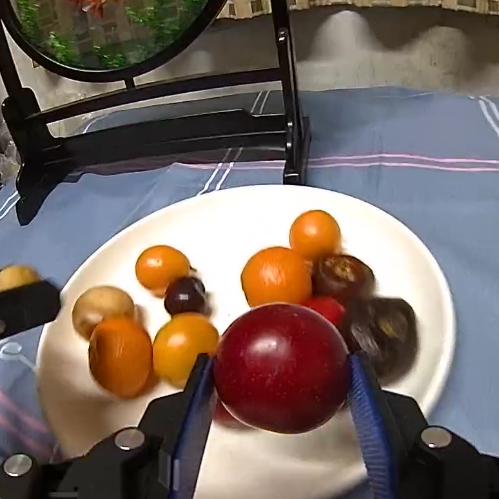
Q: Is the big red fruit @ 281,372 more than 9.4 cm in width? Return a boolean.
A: False
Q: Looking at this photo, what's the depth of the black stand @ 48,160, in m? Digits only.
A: 0.446
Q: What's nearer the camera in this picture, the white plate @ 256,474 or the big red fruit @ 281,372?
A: big red fruit
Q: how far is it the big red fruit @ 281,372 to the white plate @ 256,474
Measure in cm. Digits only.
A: 10.2
